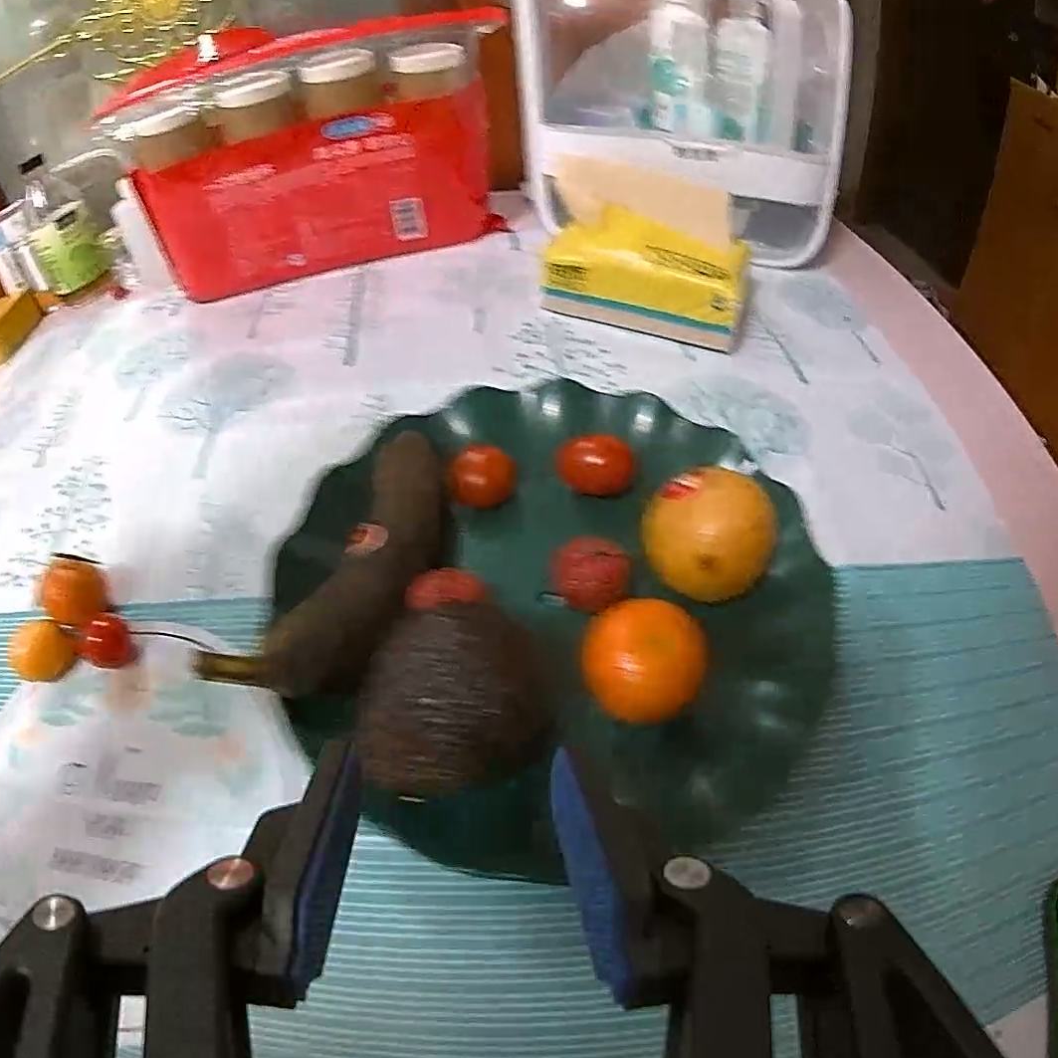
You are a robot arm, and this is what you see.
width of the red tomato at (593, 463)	3.7 cm
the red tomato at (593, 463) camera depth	26.8 cm
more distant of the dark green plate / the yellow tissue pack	the yellow tissue pack
